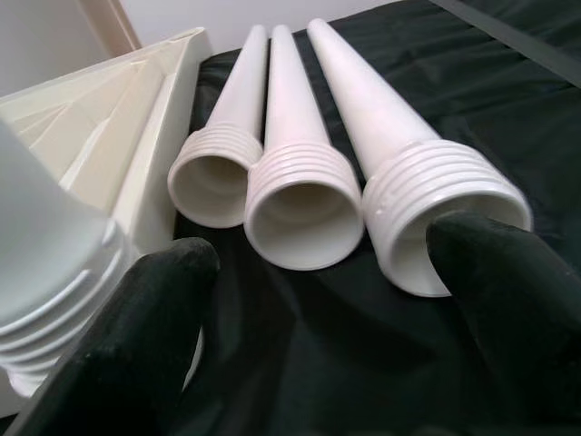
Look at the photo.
- the spot at pixel (326, 329) depth value: 5 inches
- more remote of the spot at pixel (441, 68) and the spot at pixel (524, 269): the spot at pixel (441, 68)
- the spot at pixel (62, 306) camera distance: 4 inches
- sensor-to-spot at pixel (229, 241) distance: 7 inches
- depth at the spot at pixel (379, 94): 8 inches
- range the spot at pixel (62, 306) to the spot at pixel (524, 269): 4 inches
